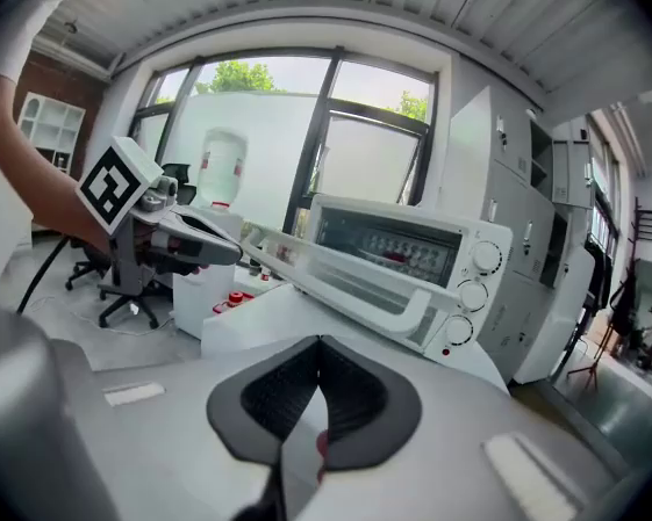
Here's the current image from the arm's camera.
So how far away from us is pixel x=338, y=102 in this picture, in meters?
1.092 meters
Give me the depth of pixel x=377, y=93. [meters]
1.098 meters
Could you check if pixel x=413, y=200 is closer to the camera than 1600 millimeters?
yes
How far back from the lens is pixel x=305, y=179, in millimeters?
1221 millimeters
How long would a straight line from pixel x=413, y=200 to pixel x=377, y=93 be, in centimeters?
97.9 centimeters
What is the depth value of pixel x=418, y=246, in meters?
0.492 meters
